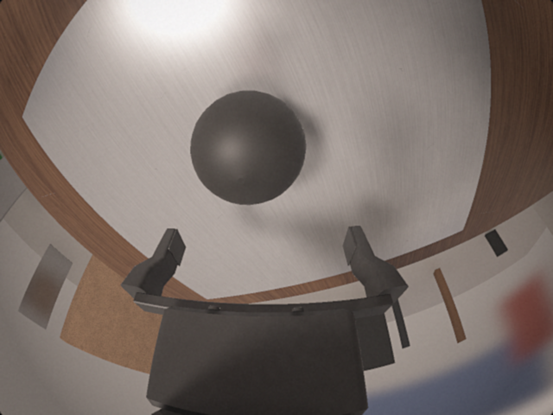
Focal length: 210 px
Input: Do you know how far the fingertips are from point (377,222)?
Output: 15.2 cm.
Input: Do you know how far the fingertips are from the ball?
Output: 5.4 cm.
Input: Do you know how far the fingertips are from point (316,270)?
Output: 18.3 cm.
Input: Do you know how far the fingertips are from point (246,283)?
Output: 20.8 cm.
